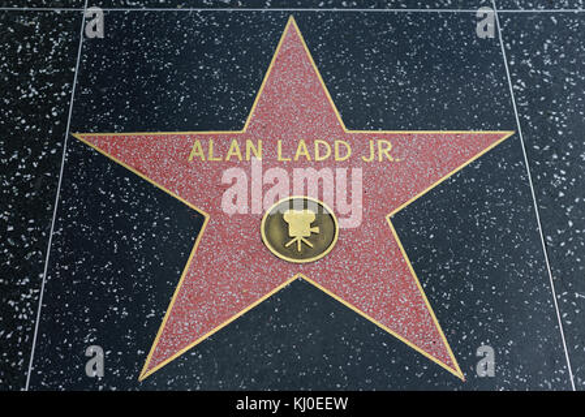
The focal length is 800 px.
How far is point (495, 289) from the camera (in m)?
1.48
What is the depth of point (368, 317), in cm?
146.0
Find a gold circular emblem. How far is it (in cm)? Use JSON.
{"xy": [300, 230], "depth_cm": 150.9}
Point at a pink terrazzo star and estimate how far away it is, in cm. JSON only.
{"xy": [240, 241], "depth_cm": 150.5}
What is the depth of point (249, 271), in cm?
148.8
